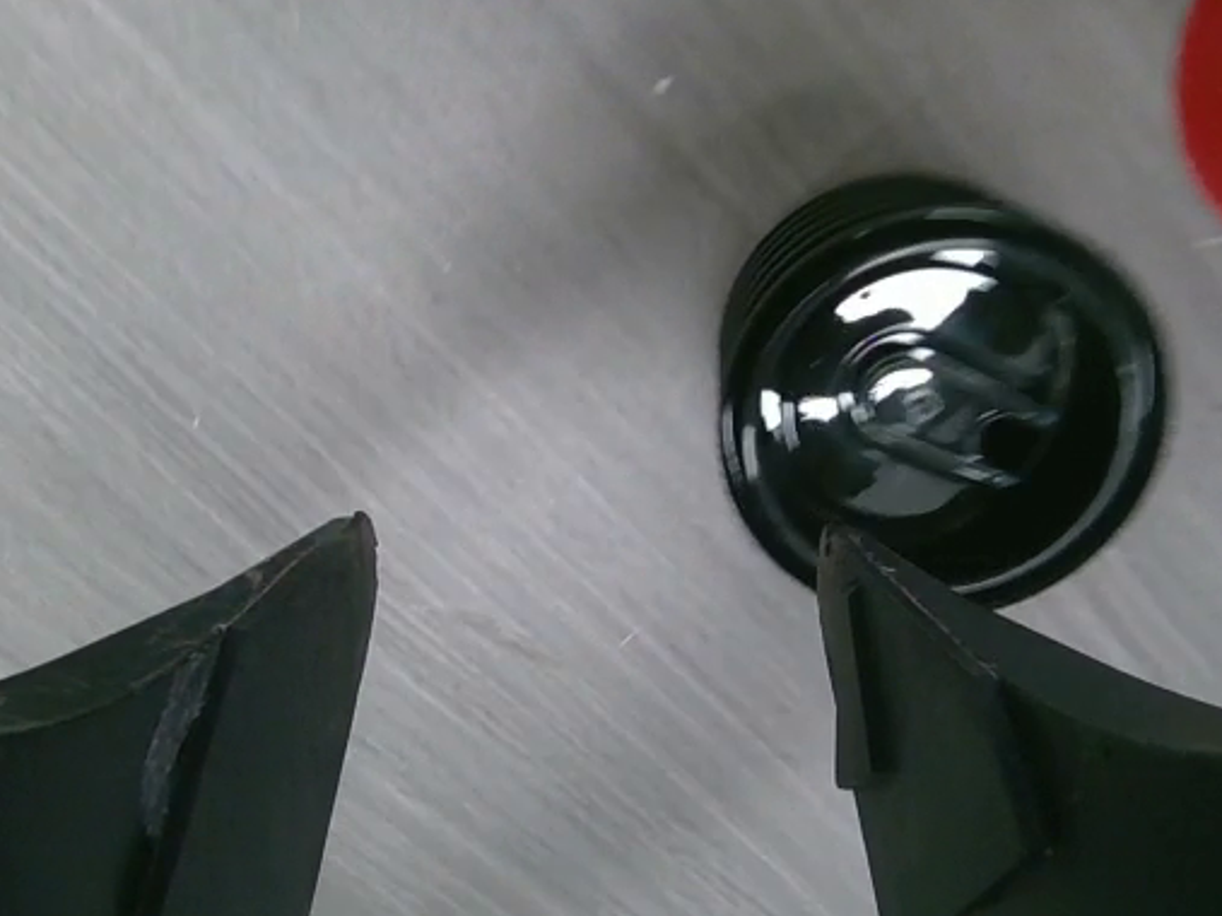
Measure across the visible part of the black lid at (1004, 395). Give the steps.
Actual size ≈ 8.9 cm
Opposite edges: (720, 365), (1164, 412)
Size in the image = √((1164 - 720)² + (412 - 365)²) = 446 px
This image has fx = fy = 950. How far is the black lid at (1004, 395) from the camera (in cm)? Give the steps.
Distance = focal length · actual size / size in the image = 950 · 8.9 / 446 = 19.0 cm
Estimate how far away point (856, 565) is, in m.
0.127
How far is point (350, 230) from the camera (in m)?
0.249
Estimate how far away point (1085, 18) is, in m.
0.237
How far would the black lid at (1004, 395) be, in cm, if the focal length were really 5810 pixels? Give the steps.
Distance = focal length · actual size / size in the image = 5810 · 8.9 / 446 = 115.9 cm
